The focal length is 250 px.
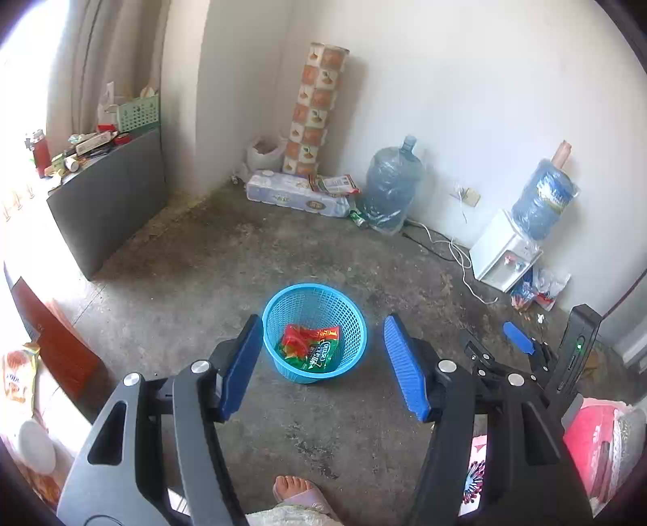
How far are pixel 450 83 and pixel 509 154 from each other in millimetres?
470

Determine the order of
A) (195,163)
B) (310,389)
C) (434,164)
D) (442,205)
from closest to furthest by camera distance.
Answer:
(310,389) → (195,163) → (434,164) → (442,205)

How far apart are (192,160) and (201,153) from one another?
0.053 meters

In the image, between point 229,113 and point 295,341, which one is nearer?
point 295,341

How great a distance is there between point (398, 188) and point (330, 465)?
110.4cm

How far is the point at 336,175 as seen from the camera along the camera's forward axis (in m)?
1.397

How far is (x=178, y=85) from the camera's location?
0.723m

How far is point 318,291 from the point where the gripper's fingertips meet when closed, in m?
0.523

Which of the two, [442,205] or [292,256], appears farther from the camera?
[442,205]

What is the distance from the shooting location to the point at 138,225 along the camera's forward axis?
2.828ft

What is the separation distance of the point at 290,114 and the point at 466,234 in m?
1.247

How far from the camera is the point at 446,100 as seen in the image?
0.929m

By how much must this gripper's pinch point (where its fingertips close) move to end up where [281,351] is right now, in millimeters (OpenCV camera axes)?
(-122, 227, 523)

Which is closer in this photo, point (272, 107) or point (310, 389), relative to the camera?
point (310, 389)

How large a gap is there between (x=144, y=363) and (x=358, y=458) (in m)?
0.686

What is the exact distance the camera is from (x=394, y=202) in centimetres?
113.7

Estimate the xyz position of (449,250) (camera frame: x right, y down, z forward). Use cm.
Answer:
(70.5, -3.9, 129.5)

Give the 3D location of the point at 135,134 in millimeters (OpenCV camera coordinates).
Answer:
(-742, -482, 670)

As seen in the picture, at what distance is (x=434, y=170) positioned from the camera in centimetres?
117.7

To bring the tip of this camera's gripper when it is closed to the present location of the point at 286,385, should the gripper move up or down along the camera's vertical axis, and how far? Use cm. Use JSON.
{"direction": "down", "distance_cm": 33.4}

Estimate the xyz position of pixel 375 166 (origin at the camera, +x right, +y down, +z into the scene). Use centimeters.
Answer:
(23.5, -42.2, 109.2)

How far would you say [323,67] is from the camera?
0.853 metres

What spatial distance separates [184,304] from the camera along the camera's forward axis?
73.2 centimetres

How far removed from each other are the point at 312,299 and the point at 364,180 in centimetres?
92.3

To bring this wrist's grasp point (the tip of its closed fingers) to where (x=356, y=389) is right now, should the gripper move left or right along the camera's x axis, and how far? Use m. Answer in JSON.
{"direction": "right", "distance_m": 0.097}

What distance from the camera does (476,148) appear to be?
1.011 metres

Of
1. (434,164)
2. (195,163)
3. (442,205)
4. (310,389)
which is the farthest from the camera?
(442,205)
